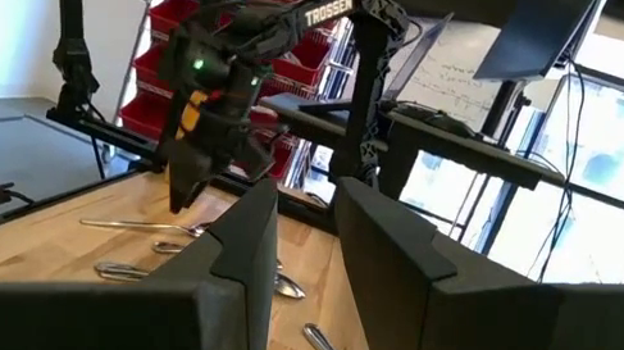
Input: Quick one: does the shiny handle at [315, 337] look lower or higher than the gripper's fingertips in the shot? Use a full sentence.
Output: The shiny handle at [315, 337] is lower in the shot.
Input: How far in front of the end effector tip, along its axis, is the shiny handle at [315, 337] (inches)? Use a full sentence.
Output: Counting only the direction the gripper points, the shiny handle at [315, 337] is ahead of the jaw tips by 9.3 in.
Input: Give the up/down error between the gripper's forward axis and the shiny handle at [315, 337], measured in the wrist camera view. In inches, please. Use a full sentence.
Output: In the end effector frame, the vertical misalignment between the approach axis and the shiny handle at [315, 337] is 12.0 in down.
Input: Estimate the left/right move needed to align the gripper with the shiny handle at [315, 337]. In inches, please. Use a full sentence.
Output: To line the gripper up with the shiny handle at [315, 337], it needs to move 1.4 in to the right.
